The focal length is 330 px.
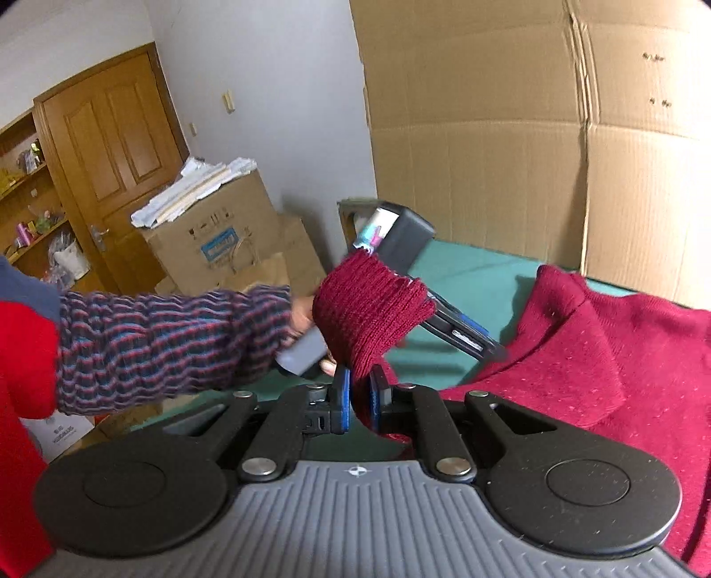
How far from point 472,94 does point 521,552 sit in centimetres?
62.7

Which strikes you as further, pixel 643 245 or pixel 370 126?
pixel 370 126

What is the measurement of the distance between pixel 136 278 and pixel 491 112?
2456mm

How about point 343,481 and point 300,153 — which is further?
point 300,153

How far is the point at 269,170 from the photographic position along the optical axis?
1.296 metres

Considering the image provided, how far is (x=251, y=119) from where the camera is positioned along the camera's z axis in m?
1.222

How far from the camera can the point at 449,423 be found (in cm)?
7.4

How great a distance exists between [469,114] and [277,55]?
80.8 centimetres

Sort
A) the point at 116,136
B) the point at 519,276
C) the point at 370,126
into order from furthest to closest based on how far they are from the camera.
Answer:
1. the point at 116,136
2. the point at 370,126
3. the point at 519,276

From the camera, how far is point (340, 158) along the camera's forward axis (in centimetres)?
96.0

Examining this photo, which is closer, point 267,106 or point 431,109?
point 431,109

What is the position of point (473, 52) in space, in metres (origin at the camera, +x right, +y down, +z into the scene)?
(0.199, -0.428, 0.438)

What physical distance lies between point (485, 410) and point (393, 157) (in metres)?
0.699

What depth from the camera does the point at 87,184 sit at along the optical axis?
1.622 meters

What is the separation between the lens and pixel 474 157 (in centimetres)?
54.5

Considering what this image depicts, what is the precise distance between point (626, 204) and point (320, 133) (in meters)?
0.888

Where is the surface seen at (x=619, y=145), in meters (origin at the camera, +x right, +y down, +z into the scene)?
(0.378, -0.222, 0.334)

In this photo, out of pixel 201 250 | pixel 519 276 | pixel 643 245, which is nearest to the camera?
pixel 643 245

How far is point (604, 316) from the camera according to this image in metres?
0.384

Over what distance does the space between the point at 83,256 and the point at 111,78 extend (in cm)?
130.2

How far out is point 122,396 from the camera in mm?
251

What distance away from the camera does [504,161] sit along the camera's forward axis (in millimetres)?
502

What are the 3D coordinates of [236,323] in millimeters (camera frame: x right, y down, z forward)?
(-119, 24, 310)
